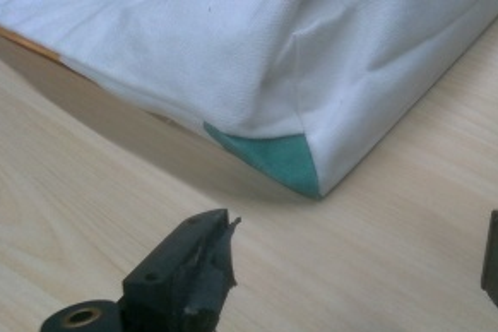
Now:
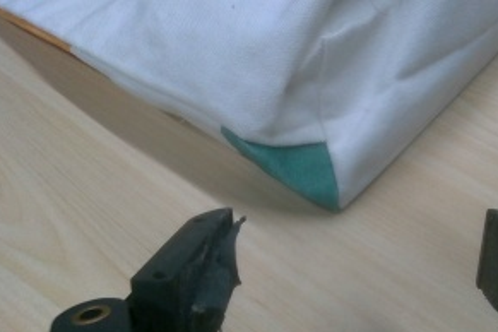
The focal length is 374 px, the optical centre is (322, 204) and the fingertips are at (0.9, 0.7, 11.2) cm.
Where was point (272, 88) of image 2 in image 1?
[249, 83]
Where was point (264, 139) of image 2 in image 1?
[244, 132]
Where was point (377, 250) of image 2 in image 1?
[359, 234]
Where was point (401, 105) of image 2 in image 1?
[374, 94]
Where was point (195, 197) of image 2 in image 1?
[185, 193]
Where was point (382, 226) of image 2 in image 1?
[365, 213]
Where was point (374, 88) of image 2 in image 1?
[348, 80]
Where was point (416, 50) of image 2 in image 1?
[385, 42]
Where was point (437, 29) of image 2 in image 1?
[404, 22]
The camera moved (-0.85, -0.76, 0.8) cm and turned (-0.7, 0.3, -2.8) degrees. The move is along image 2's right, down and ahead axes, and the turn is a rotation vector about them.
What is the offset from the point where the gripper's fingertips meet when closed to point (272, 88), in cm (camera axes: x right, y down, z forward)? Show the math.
Match in image 1: (249, 83)
Lens distortion: small
Without the rotation = (249, 83) rotated by (0.7, -0.3, 2.8) degrees = (253, 74)
Parallax in x = 253 - 272 = -19 px
Pixels from centre = 253 - 322 = -69 px
Depth = (focal length * move right - pixels from centre * move ahead) / parallax = (374 * (-0.85) - (-69) * 0.8) / (-19) = (-317.9 - (-55.2)) / (-19) = -262.7 / (-19) = 13.8 cm
Right of the camera = (x - centre x) * depth / focal length = (272 - 322) * 13.8 / 374 = -1.8 cm
Down from the camera = (y - centre y) * depth / focal length = (88 - 204) * 13.8 / 374 = -4.3 cm
Offset = (right, down, depth) - fingertips = (-1.8, -4.3, 13.8) - (0.9, 0.7, 11.2) = (-2.7, -5.0, 2.6) cm
Between the fingers? no
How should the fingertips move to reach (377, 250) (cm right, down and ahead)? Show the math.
Match in image 1: (359, 234)
Lens distortion: small
Without the rotation = (359, 234) rotated by (0.7, -0.3, 2.8) degrees = (356, 231)
Parallax in x = 356 - 377 = -21 px
Pixels from centre = 356 - 322 = 34 px
Depth = (focal length * move right - pixels from centre * move ahead) / parallax = (374 * (-0.85) - 34 * 0.8) / (-21) = (-317.9 - 27.2) / (-21) = -345.1 / (-21) = 16.4 cm
Right of the camera = (x - centre x) * depth / focal length = (377 - 322) * 16.4 / 374 = 2.4 cm
Down from the camera = (y - centre y) * depth / focal length = (250 - 204) * 16.4 / 374 = 2.0 cm
Offset = (right, down, depth) - fingertips = (2.4, 2.0, 16.4) - (0.9, 0.7, 11.2) = (1.5, 1.3, 5.2) cm
Between the fingers? no
